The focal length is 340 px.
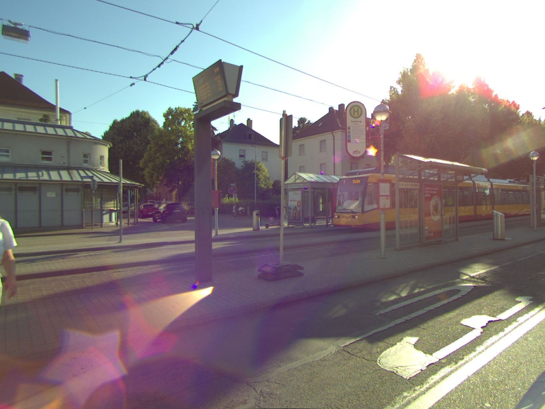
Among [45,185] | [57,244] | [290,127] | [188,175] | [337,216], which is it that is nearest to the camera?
[290,127]

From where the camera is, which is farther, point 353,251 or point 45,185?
point 45,185

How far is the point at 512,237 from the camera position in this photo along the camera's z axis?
40.2 ft

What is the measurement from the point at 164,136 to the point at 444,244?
130 feet

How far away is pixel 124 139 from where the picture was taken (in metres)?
63.3

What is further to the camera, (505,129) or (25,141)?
(505,129)

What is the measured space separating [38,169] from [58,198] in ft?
7.17

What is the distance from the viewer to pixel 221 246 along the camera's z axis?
10.6m

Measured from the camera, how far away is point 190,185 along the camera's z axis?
4653 centimetres

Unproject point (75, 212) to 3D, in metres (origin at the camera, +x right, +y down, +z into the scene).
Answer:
(-11.39, 0.46, 20.02)

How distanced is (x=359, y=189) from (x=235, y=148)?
127ft

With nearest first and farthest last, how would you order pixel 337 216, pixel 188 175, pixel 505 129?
pixel 337 216 → pixel 505 129 → pixel 188 175

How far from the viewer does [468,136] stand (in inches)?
1159

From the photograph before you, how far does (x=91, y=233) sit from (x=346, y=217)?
44.1 ft

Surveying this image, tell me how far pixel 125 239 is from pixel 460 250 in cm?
1227

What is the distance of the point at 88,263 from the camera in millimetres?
7850

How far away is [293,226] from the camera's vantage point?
790 inches

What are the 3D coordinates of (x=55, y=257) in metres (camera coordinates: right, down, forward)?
(-6.08, 1.43, 9.75)

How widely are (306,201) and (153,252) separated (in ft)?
45.6

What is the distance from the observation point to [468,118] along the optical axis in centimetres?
2933

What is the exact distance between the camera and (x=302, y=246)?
37.0 feet

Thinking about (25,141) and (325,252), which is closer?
(325,252)

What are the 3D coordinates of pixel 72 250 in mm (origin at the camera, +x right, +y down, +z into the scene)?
(-6305, 1402, 10944)
